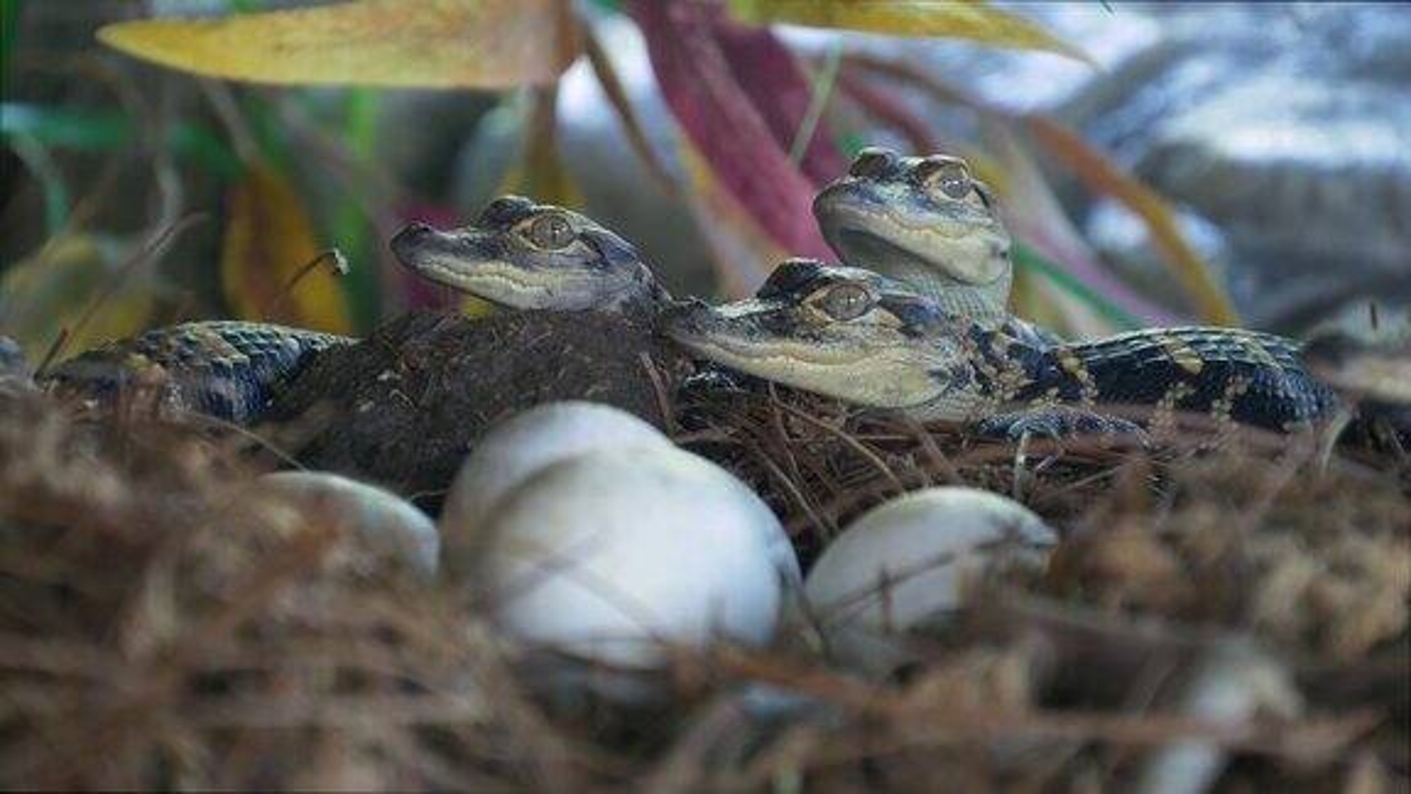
closer to camera: the baby alligator near x=985, y=363 or the partially buried egg near x=635, y=557? -> The partially buried egg
